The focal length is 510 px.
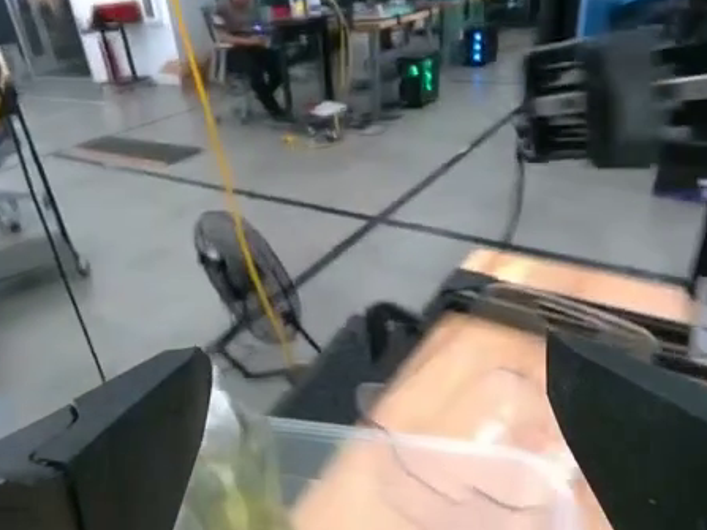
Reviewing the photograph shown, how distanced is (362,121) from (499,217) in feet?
7.185

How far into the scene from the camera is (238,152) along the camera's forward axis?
4149 millimetres

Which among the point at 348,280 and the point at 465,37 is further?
the point at 465,37

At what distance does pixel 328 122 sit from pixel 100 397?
4.567m

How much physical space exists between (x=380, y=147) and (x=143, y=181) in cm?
181.8

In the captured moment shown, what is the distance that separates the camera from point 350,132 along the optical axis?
4.462m

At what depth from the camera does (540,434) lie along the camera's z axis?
0.520 meters

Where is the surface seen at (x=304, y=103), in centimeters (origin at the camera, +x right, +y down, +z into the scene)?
(-48.4, -157.7, 497.3)

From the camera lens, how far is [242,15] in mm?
4508

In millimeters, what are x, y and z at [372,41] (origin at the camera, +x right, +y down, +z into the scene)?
(166, -2012, 4611)

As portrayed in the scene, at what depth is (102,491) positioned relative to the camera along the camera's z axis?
0.210 feet

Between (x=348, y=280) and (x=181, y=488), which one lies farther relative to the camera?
(x=348, y=280)

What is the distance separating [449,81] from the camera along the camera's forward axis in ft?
18.702

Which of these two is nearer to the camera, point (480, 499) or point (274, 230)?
point (480, 499)

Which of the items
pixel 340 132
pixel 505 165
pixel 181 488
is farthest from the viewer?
pixel 340 132

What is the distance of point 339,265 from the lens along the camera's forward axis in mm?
2541

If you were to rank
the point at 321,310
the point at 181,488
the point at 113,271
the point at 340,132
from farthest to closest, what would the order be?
the point at 340,132 → the point at 113,271 → the point at 321,310 → the point at 181,488

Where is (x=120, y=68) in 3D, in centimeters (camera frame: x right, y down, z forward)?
(-282.5, -238.3, 602.1)

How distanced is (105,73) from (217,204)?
397.6cm

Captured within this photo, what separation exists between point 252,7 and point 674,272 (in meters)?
3.855

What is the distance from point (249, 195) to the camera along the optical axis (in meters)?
3.388

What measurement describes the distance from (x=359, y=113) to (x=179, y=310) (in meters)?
3.165

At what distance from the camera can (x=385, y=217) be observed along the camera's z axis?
9.762ft
